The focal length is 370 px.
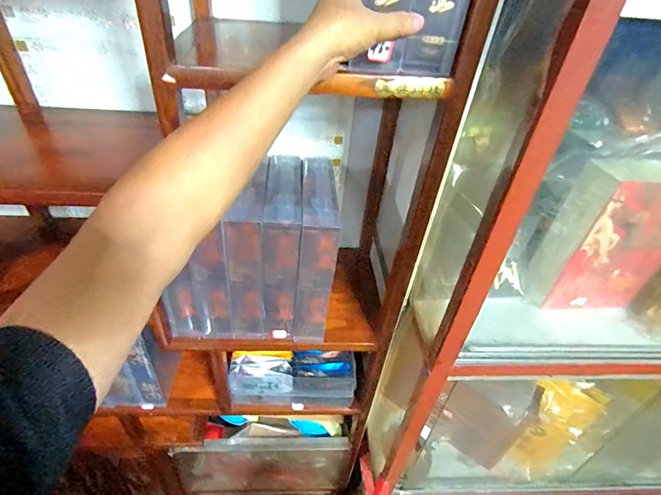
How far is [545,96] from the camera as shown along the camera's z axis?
316mm

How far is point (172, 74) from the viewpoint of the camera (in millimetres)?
392

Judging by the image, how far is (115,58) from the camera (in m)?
0.639

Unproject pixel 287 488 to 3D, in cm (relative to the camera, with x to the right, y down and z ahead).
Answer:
(-13.7, 75.6, 116.9)

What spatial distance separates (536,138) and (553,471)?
37.09 inches

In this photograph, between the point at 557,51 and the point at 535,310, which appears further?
the point at 535,310

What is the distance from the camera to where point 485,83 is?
43.4 cm

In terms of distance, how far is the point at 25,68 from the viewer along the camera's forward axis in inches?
24.88

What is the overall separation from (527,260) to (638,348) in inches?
8.10

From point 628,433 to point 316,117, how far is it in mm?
1039

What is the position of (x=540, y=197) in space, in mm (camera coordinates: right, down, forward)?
(344, -82, 626)

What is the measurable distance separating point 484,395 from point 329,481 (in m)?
0.624

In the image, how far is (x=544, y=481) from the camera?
36.71 inches

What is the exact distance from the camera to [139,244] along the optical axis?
0.885 feet

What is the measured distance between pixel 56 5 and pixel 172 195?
1.947 feet

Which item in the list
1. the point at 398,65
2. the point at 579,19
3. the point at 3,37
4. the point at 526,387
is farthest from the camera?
the point at 526,387

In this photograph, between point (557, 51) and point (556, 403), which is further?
point (556, 403)

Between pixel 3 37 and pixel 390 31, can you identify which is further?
pixel 3 37

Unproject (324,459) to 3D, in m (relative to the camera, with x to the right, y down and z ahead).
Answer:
(-0.020, 0.617, 1.086)

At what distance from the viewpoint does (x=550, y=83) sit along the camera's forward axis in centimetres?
30.9

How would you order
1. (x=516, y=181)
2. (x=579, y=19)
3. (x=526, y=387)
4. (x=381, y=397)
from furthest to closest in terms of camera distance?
(x=381, y=397) > (x=526, y=387) > (x=516, y=181) > (x=579, y=19)

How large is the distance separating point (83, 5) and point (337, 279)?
2.217ft

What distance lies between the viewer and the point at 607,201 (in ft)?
1.739
